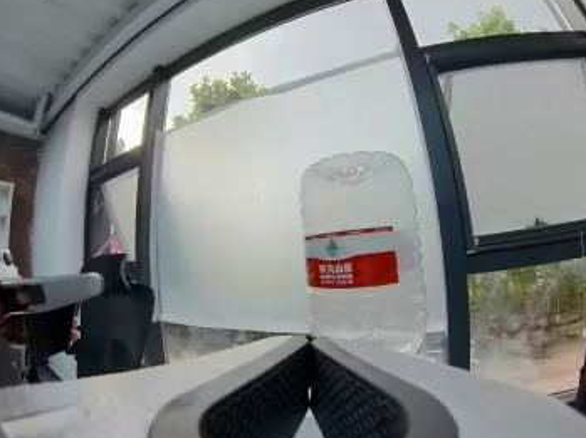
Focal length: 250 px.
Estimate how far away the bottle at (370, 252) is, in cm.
45.4
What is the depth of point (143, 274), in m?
1.356
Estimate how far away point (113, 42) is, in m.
1.306
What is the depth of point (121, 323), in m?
0.830
